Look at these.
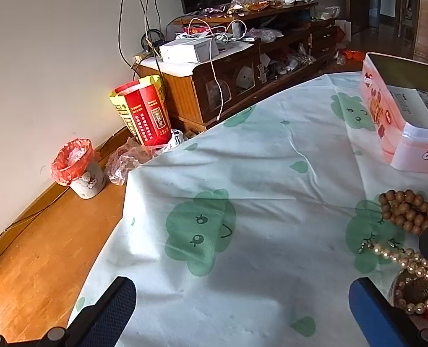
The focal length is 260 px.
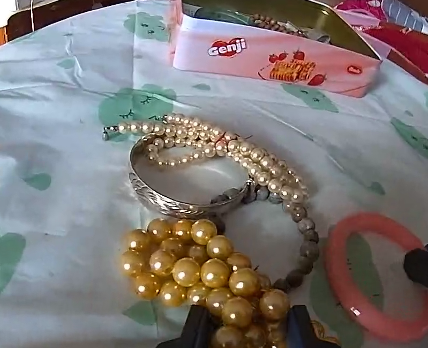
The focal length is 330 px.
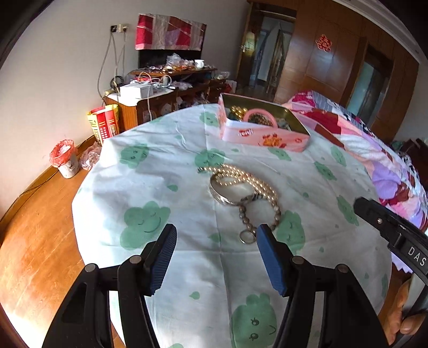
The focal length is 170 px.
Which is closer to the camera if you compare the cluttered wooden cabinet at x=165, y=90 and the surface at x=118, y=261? The surface at x=118, y=261
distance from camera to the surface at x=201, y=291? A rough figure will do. 12 centimetres
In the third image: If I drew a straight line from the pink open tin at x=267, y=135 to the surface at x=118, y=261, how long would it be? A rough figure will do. 31 centimetres
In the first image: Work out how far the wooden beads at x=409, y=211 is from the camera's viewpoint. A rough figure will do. 13 centimetres
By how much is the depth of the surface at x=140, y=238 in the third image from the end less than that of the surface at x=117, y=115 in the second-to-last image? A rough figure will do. 3 centimetres
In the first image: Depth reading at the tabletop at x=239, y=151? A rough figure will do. 21 centimetres
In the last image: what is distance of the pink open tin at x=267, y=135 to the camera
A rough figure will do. 30 centimetres
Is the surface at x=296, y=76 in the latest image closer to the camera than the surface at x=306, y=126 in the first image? No
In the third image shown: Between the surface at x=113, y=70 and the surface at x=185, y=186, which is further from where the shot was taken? The surface at x=113, y=70
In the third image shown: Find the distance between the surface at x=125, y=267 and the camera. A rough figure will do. 6 centimetres
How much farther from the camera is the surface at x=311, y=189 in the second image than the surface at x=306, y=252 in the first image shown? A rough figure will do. 5 centimetres
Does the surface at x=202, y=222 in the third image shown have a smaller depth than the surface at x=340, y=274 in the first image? No
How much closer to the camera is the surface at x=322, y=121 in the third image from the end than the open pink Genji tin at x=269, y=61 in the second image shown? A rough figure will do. 4 centimetres
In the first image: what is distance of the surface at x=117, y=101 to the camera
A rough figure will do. 117 centimetres
